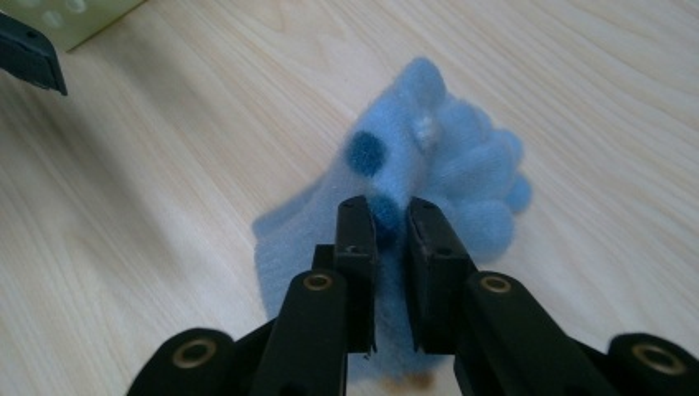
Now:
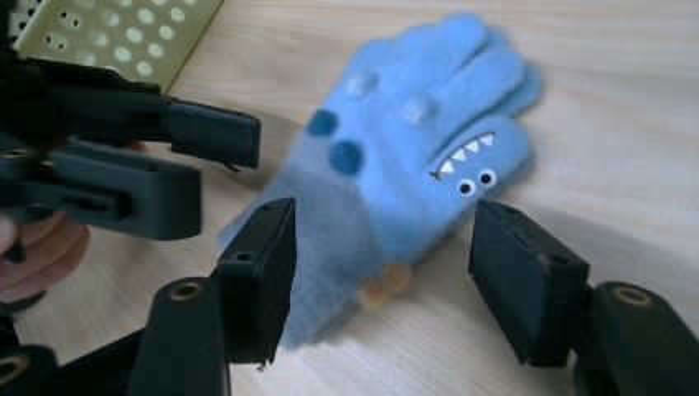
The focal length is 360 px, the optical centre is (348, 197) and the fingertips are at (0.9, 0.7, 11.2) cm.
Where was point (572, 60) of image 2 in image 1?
[551, 192]
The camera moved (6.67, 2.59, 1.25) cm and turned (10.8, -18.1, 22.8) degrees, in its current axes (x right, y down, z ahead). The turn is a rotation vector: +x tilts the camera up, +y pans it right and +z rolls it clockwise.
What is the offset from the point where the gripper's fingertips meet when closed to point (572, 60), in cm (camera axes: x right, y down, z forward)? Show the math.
Same point in image 1: (551, 192)
Lens distortion: small
With the camera's turn undone = (551, 192) rotated by (-10.8, 18.1, -22.8) degrees = (725, 140)
Shift in x = 725 - 572 = 153 px
Pixels from centre = 725 - 348 = 377 px
Depth = (focal length * move right - pixels from centre * move ahead) / shift = (360 * 6.67 - 377 * 1.25) / 153 = (2401.2 - 471.25) / 153 = 1929.95 / 153 = 12.6 cm
Right of the camera = (x - centre x) * depth / focal length = (572 - 348) * 12.6 / 360 = 7.8 cm
Down from the camera = (y - centre y) * depth / focal length = (60 - 197) * 12.6 / 360 = -4.8 cm
From the fingertips = (right, down, depth) - fingertips = (7.8, -4.8, 12.6) - (0.9, 0.7, 11.2) = (6.9, -5.5, 1.4) cm
Between the fingers? no
